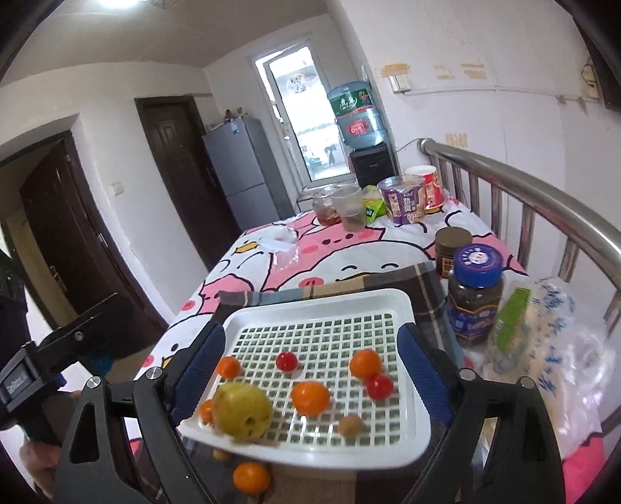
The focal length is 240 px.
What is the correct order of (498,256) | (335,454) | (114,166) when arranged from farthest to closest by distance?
(114,166)
(498,256)
(335,454)

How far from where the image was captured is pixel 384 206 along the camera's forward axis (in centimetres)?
62.2

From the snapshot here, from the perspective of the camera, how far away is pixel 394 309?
1.113 feet

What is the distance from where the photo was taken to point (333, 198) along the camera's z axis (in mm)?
637

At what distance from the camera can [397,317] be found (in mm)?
327

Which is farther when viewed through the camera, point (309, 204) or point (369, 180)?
point (309, 204)

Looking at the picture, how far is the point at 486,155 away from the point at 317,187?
2.37m

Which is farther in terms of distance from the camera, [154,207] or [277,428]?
[154,207]

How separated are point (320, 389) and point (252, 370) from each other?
137 millimetres

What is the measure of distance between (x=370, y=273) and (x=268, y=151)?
8.187 feet

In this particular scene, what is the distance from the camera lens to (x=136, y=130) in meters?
1.37

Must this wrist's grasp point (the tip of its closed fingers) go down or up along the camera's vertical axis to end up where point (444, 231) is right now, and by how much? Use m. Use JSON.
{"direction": "up", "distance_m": 0.086}

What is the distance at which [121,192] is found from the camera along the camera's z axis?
1.27m

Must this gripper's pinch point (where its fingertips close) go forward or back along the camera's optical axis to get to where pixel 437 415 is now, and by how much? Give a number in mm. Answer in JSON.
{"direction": "back", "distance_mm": 67}

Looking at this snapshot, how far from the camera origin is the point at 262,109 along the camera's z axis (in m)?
2.45

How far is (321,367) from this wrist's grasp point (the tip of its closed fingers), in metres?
0.20

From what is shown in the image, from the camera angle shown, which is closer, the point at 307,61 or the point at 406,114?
the point at 406,114

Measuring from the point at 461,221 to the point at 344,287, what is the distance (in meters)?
0.35

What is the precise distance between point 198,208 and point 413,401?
2.32 m

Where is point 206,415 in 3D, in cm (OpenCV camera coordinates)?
(-13.2, 20.3, 24.0)

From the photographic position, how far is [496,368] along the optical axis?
15.2 centimetres

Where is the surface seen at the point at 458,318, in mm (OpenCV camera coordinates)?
(182, 73, 242)

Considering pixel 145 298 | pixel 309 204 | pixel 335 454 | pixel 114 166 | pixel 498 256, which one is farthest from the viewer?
pixel 309 204

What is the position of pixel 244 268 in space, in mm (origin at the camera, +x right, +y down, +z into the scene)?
(-184, 27, 676)

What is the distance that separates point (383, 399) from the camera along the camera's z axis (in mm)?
229

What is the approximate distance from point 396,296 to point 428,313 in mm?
59

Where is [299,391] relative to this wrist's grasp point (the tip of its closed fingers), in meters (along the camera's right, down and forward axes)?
(-0.010, 0.110, 0.106)
